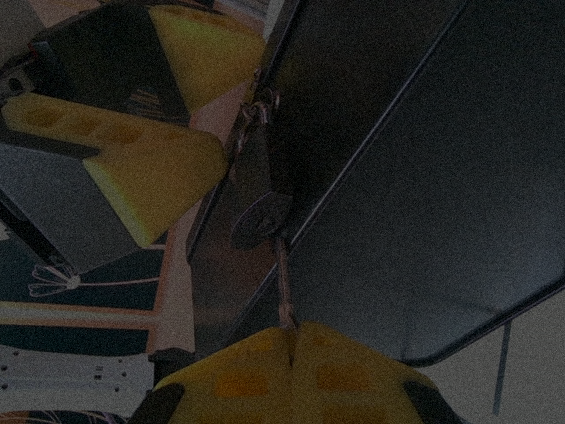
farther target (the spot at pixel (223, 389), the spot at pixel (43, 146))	the spot at pixel (43, 146)
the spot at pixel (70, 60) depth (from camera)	14.8 centimeters
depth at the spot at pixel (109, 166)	9.2 centimeters
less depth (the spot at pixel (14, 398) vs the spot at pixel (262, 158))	the spot at pixel (262, 158)
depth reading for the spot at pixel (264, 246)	12.5 centimeters
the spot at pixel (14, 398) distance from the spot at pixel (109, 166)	41.4 centimeters
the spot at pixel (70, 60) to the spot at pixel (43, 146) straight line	7.9 centimeters
